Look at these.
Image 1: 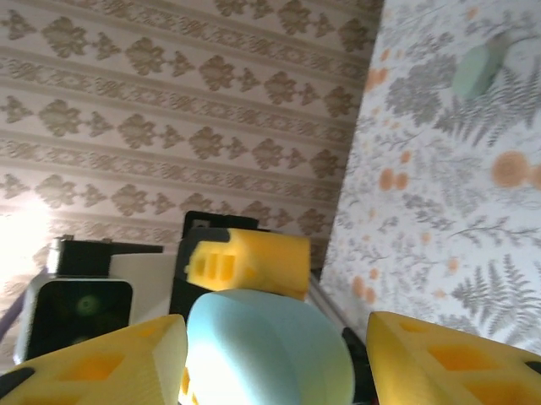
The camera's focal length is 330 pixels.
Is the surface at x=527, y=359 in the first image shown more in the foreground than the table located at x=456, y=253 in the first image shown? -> yes
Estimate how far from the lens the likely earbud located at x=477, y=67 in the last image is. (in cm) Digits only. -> 38.3
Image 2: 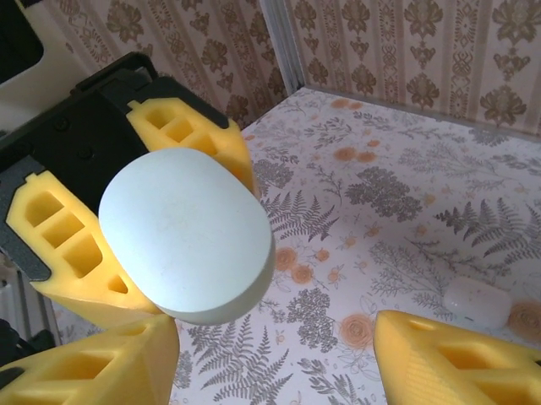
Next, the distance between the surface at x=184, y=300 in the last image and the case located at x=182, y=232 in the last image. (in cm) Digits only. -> 1.8
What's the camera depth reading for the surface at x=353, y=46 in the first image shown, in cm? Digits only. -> 71.6
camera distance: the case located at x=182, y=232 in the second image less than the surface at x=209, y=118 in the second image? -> yes
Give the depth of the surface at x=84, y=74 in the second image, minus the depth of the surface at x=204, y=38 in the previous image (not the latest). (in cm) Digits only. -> -49.9
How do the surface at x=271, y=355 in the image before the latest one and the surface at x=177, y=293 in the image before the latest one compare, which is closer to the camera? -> surface at x=271, y=355 in the image before the latest one
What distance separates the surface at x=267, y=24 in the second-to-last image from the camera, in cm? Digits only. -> 66.1
